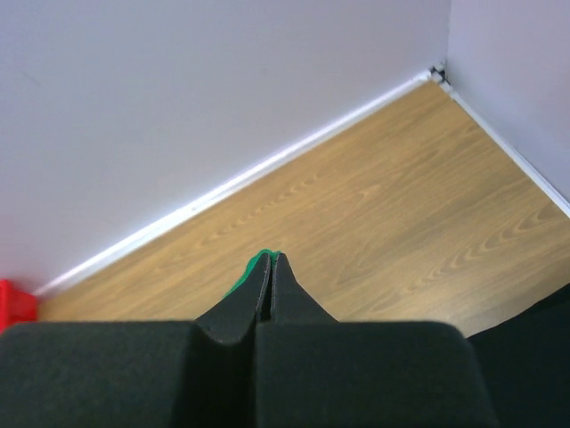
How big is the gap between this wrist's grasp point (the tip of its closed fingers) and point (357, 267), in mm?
387

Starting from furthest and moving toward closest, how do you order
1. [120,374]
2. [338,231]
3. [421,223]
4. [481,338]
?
[338,231] > [421,223] > [481,338] > [120,374]

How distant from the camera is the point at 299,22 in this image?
463mm

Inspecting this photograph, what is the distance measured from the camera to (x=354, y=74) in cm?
56.9

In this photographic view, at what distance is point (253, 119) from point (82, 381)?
0.565 metres

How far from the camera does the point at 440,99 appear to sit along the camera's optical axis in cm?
58.4

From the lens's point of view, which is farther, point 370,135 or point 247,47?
point 370,135

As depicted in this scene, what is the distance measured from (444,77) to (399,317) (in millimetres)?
430

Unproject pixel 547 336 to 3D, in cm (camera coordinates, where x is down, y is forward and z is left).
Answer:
(12.1, 34.7, -26.1)

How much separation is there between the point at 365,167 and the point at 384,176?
0.117 ft

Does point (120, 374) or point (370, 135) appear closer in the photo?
point (120, 374)

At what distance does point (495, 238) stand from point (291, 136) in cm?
36.4

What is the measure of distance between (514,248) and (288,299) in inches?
18.50

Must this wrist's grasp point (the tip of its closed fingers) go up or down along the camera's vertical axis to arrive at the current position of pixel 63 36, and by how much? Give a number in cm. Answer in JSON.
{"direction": "up", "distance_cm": 21.6}

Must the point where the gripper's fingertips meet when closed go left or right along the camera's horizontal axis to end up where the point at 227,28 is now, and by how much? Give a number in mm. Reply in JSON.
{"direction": "left", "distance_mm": 69}

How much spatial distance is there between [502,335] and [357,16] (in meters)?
0.443

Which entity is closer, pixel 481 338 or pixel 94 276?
pixel 481 338

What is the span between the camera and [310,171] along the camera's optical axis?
612mm

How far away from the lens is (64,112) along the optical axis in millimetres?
446

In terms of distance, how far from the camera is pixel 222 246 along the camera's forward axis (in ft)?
2.002

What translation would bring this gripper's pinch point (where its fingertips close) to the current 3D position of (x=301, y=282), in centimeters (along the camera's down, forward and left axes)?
(8.2, 38.7, -2.8)

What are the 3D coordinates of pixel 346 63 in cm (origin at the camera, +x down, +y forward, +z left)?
(-23.8, 54.5, -9.3)

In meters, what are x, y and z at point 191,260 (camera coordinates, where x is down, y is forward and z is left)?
(0.080, 0.620, 0.171)

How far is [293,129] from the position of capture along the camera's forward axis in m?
0.620

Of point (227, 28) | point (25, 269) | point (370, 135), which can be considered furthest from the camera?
point (25, 269)

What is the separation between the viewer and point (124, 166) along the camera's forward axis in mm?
550

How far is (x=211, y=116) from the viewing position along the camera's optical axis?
0.534 metres
